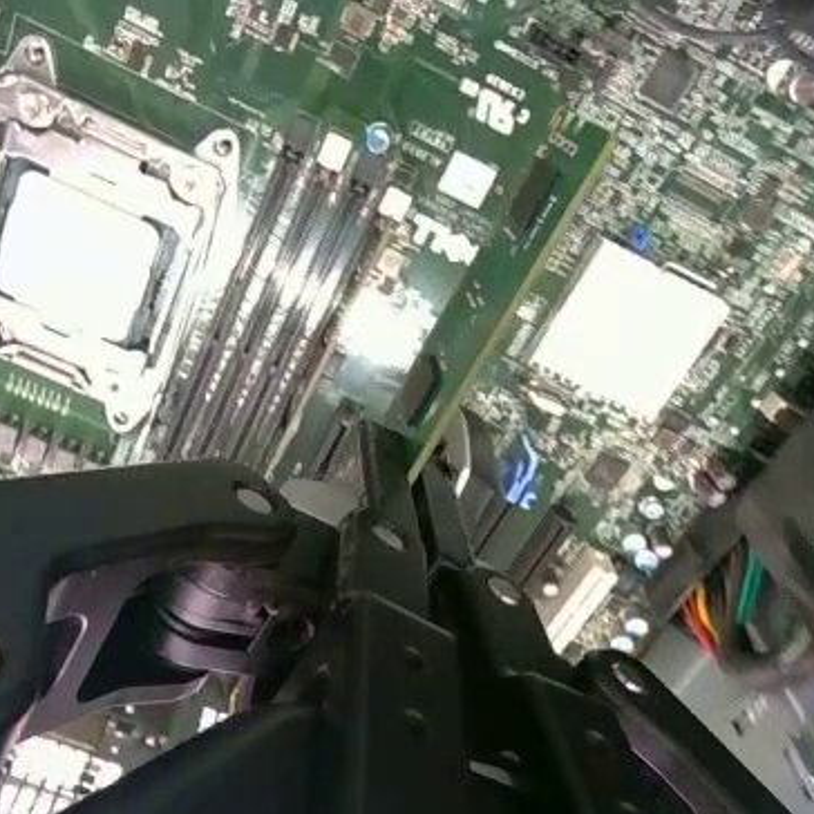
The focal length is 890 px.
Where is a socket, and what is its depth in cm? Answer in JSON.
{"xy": [77, 247], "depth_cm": 26.1}
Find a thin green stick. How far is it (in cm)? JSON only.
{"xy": [524, 264], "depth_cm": 15.5}
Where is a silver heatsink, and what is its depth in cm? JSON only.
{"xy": [629, 332], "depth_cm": 26.0}
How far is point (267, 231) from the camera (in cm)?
26.1
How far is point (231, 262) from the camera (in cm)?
26.7
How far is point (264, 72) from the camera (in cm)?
24.1
